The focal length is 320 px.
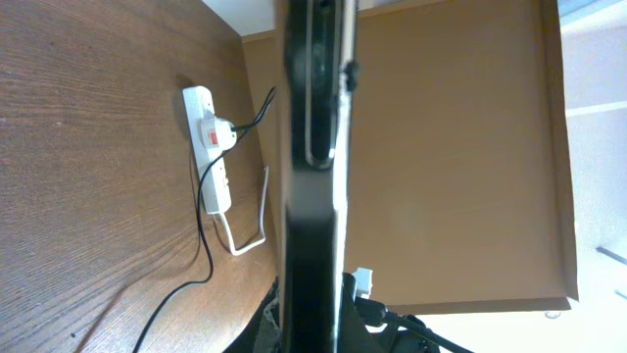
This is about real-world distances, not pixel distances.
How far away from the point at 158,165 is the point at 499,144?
2.682 ft

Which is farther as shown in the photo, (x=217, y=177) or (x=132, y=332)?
(x=217, y=177)

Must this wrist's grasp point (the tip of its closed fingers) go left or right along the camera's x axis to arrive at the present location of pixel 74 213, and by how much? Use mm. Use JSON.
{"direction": "left", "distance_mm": 207}

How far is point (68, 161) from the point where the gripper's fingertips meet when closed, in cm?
28.4

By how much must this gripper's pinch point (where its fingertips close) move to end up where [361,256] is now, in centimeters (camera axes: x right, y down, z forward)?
(13.9, 19.5, 82.5)

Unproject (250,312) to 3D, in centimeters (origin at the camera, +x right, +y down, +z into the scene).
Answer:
(-13.2, 27.8, 65.4)

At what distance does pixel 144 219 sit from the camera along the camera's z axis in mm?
365

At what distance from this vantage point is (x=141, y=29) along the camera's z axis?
41.5 centimetres

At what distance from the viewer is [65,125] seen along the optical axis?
0.914 feet

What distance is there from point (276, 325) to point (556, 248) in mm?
1019

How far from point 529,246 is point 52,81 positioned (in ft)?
3.353

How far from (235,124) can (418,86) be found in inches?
19.46

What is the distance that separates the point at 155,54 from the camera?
0.438m

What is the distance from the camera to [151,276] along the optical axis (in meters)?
0.362

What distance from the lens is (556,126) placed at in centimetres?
80.3

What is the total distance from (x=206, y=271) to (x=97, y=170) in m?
0.245

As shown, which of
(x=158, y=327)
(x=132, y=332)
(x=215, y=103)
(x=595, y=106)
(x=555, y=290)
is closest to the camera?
(x=132, y=332)

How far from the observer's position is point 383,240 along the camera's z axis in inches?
35.70

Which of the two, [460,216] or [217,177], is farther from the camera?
[460,216]

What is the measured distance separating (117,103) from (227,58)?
44.7 cm

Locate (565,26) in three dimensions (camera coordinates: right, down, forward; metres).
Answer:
(1.425, -0.851, 1.782)

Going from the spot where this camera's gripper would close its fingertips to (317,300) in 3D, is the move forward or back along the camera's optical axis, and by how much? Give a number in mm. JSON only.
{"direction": "back", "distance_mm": 36}

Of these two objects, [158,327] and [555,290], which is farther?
[555,290]

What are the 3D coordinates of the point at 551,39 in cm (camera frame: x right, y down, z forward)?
(59.5, -34.6, 79.0)

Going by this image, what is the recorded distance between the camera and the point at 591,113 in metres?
2.051

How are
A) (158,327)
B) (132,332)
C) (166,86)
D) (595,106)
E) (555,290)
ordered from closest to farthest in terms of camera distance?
(132,332), (158,327), (166,86), (555,290), (595,106)

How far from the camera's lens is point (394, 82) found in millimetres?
864
